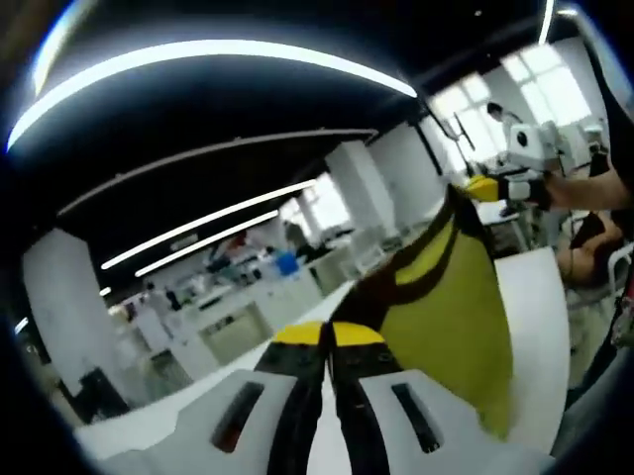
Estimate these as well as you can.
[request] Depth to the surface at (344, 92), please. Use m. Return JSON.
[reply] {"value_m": 2.88}
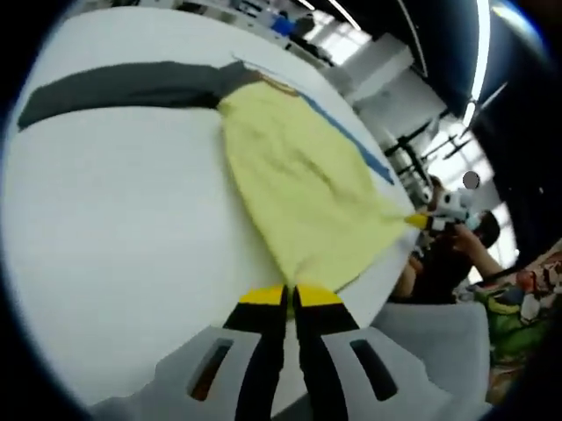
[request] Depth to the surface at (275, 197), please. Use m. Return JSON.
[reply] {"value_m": 0.16}
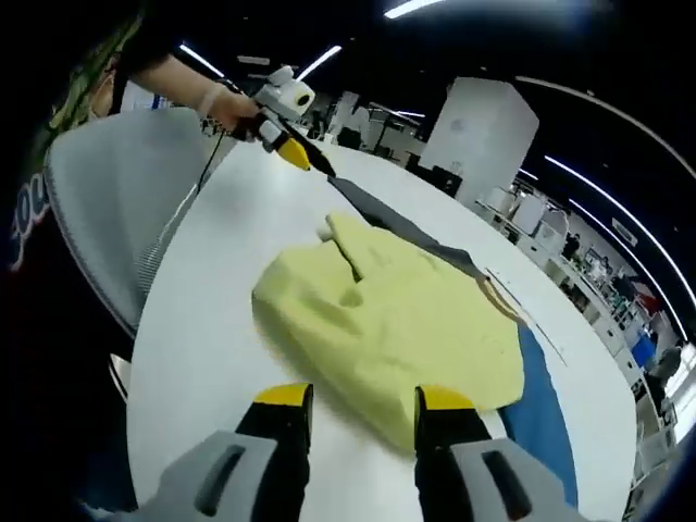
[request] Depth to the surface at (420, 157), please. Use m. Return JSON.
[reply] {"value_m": 2.97}
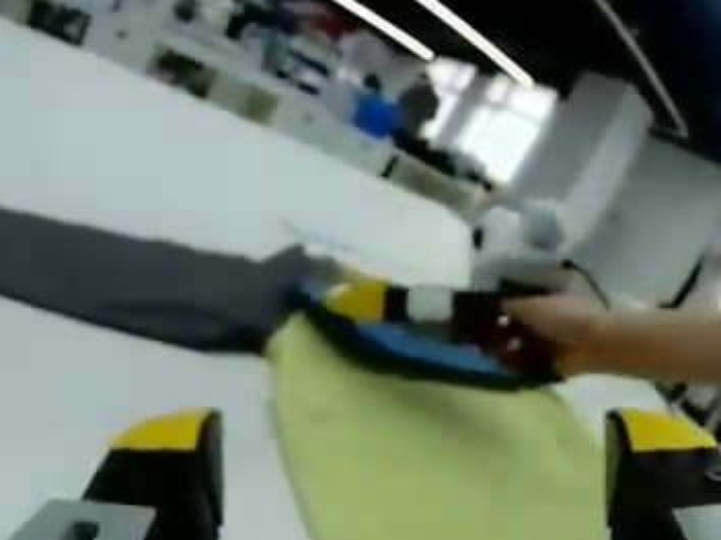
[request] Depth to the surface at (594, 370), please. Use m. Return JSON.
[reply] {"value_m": 0.31}
